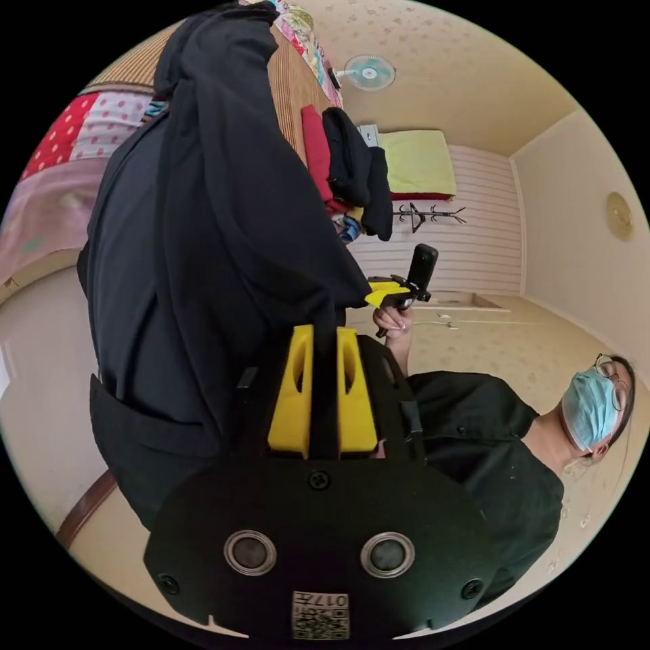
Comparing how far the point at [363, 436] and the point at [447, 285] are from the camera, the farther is the point at [447, 285].
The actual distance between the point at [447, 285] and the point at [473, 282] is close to 0.46 m.
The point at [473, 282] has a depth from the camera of 2.53 m.
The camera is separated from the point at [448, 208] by 2.20 m.
